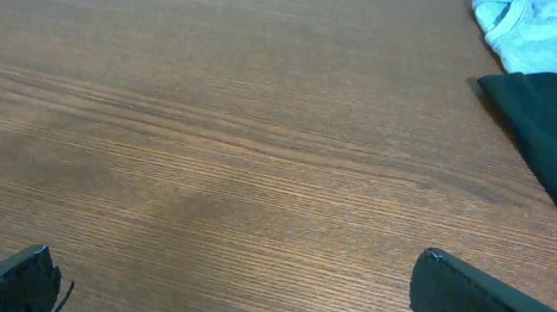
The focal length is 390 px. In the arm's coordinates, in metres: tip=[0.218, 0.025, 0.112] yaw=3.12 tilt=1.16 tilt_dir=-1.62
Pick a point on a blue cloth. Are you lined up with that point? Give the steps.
Blue cloth: at (551, 32)
Where the gripper would land if it went straight down: below the image
Gap right in the image: about 0.319 m
Gap up in the image: about 0.287 m
Image right, in the arm's axes = (cos(yaw), sin(yaw)) = (cos(3.12), sin(3.12)) = (-1.000, 0.022)
Image up, in the arm's axes = (-sin(yaw), cos(yaw)) = (-0.022, -1.000)
Move = gap right * image right + gap up * image up = 0.319 * (-1.000, 0.022) + 0.287 * (-0.022, -1.000) = (-0.325, -0.280) m
Goal = tip + move = (0.218, 0.025) + (-0.325, -0.280) = (-0.107, -0.255) m
Distance to move = sqrt((-0.325)^2 + (-0.280)^2) = 0.429 m
Lined up (within 0.02 m)? 0.429 >= 0.02, so no
